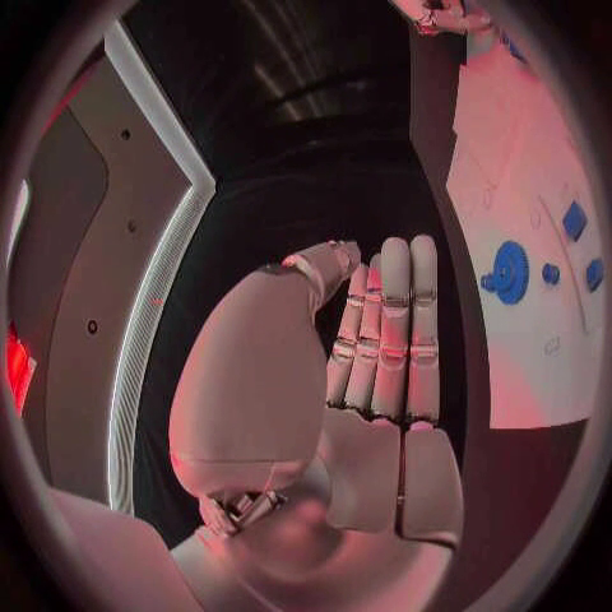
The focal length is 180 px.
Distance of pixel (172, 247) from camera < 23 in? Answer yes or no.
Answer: no
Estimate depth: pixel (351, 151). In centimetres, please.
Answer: 84.1
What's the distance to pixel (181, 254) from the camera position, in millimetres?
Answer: 1066
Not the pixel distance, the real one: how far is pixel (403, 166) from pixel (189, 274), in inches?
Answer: 53.5
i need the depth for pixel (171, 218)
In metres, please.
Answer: 1.012
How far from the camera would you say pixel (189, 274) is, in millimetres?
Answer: 982
